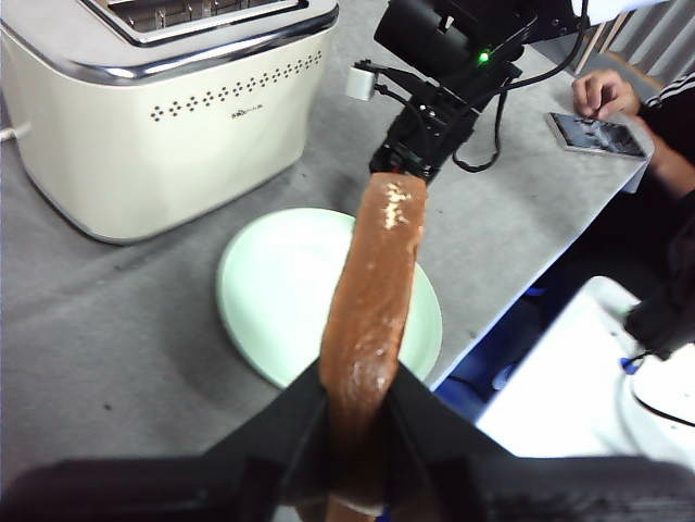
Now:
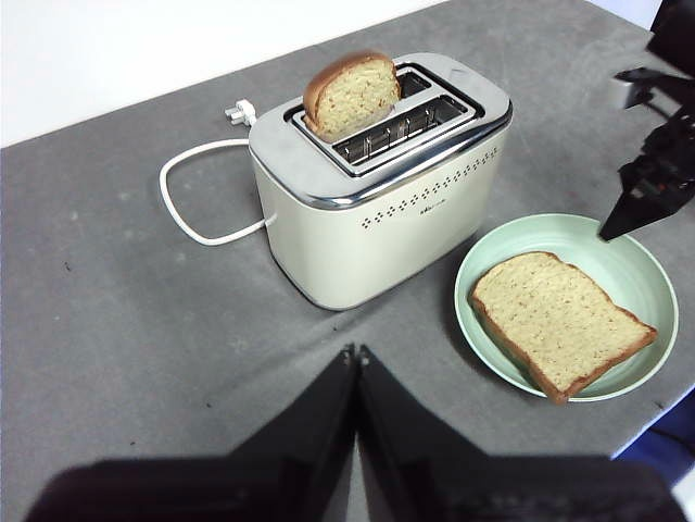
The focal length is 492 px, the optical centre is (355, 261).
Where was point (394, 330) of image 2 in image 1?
[198, 267]
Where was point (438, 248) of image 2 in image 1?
[252, 172]
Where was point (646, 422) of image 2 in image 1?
[461, 351]
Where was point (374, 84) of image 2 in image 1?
out of view
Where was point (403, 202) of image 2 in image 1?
[208, 94]
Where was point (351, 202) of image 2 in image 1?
[133, 77]
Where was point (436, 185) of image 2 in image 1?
[250, 80]
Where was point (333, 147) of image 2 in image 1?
[110, 7]
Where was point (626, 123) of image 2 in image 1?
hidden
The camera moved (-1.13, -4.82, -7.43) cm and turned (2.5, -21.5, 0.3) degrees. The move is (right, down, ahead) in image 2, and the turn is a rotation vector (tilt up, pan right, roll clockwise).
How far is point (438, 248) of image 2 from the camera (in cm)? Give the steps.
In image 1: (252, 172)
Lens distortion: small
With the camera's turn undone = (252, 172) rotated by (-2.5, 21.5, -0.3) degrees = (439, 195)
Disparity in y = 195 - 248 = -53 px
Pixels from centre = 195 - 261 = -66 px
Depth = (focal length × move down - pixels from centre × move ahead) / disparity = (492 × (-4.82) - (-66) × (-7.43)) / (-53) = (-2371.44 - 490.38) / (-53) = -2861.82 / (-53) = 54.0 cm
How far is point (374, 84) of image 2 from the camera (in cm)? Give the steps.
In image 1: out of view, so can't triangulate
Estimated depth ≈ 47.0 cm
